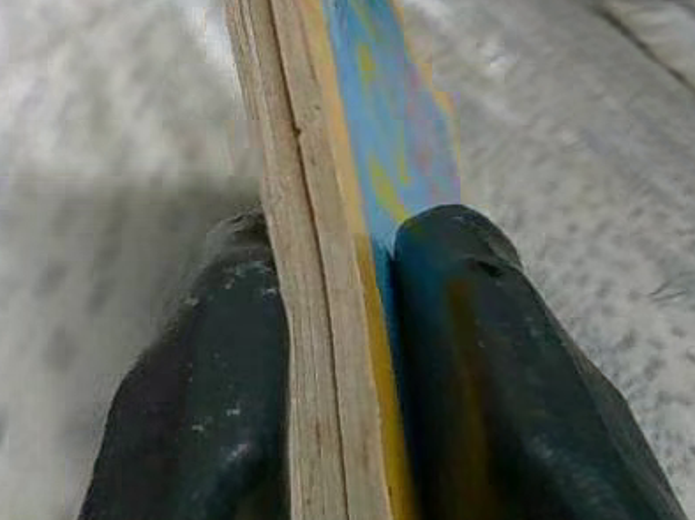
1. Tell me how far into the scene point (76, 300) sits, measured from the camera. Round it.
About 18 cm from the camera.
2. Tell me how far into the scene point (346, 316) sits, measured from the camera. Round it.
About 7 cm from the camera.
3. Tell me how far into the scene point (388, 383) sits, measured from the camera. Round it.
About 7 cm from the camera.
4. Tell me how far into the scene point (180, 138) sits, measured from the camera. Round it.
About 26 cm from the camera.
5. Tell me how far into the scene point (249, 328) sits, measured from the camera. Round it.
About 7 cm from the camera.
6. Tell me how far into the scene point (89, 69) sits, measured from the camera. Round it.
About 26 cm from the camera.
